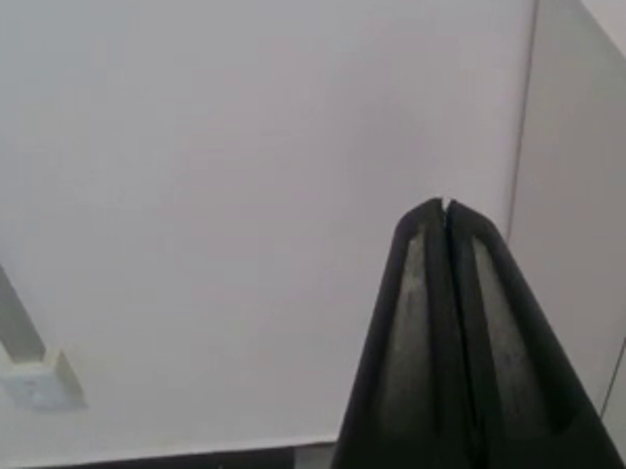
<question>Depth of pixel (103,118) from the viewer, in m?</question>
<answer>0.568 m.</answer>
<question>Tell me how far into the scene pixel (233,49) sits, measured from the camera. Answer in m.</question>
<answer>0.536 m.</answer>
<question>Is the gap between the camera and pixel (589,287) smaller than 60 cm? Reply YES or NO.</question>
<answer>YES.</answer>
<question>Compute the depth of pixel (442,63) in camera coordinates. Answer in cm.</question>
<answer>54.5 cm.</answer>
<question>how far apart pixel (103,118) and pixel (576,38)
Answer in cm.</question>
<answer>36.6 cm.</answer>
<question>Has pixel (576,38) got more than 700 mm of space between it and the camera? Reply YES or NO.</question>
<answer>NO.</answer>
